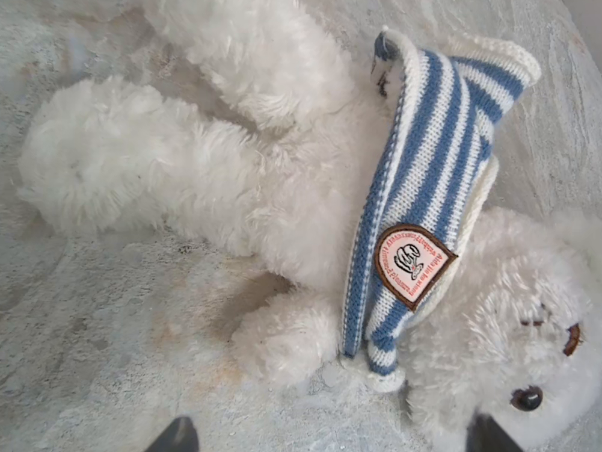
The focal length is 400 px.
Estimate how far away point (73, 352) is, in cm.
19.1
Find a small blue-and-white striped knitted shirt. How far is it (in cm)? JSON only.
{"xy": [436, 168], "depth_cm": 19.2}
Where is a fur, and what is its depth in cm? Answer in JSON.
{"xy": [128, 160], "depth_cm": 19.4}
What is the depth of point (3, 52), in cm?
21.9
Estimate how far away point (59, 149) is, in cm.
18.6
